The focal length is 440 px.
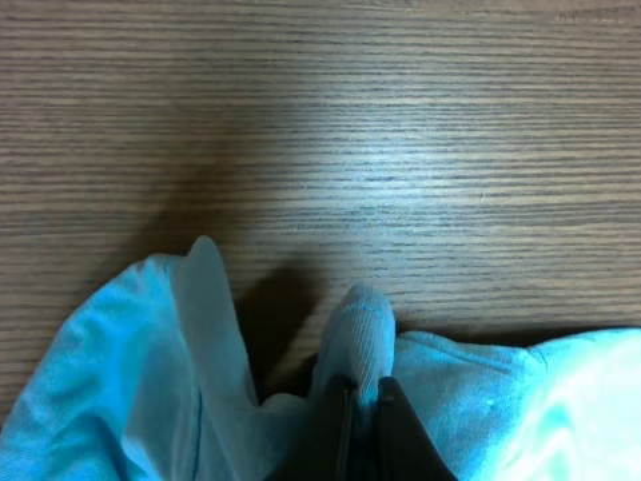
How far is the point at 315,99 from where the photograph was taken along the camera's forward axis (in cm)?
17.9

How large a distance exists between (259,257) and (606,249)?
0.161 metres

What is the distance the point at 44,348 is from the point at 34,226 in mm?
50

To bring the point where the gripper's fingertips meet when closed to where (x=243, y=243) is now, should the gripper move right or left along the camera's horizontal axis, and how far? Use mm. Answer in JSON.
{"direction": "left", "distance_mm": 40}

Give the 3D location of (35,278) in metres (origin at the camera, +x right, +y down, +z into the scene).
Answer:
(-0.113, 0.015, 0.184)

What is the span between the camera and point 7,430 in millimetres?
180

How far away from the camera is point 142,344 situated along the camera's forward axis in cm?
17.8

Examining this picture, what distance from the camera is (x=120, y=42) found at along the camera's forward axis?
17.4 centimetres

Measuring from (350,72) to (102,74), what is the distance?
9.6 centimetres

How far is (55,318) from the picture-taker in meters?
0.187

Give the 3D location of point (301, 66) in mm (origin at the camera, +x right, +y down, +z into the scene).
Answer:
(-7, -71, 177)

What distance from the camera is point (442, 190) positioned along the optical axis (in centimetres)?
18.6

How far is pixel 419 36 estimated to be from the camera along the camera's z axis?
0.177m

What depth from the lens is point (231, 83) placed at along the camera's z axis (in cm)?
17.7

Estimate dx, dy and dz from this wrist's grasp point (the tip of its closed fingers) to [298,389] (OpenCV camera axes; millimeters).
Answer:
(-18, 32, 100)

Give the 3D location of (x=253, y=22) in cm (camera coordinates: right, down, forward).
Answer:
(-2.6, -8.6, 17.5)

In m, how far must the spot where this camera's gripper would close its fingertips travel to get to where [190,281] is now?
0.086

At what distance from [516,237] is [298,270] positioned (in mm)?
99

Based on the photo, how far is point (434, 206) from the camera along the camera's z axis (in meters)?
0.187

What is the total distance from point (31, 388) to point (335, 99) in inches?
6.46

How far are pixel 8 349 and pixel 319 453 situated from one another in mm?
179

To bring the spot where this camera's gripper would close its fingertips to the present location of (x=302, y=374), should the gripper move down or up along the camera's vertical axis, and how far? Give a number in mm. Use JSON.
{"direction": "down", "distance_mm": 25}
